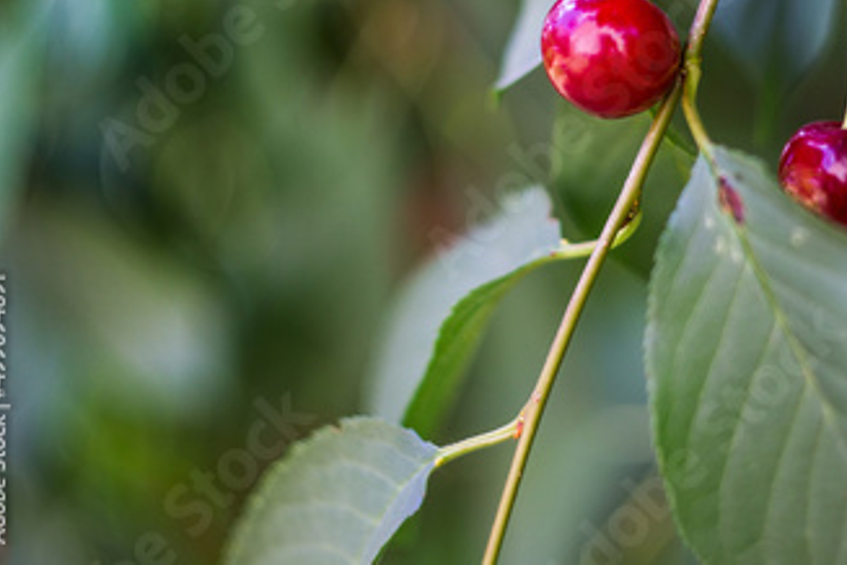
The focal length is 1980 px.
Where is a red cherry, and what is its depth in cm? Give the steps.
Location: (609, 50)
Edges: (547, 14), (669, 86)
Apparent span = sqrt((669 - 547)^2 + (86 - 14)^2) = 142 px
Actual span: about 1.9 cm
Depth = focal length * actual span / apparent span = 1980 * 1.9 / 142 = 26.5 cm
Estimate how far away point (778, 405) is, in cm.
24.0
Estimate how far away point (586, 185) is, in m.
0.33
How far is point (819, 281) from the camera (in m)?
0.24
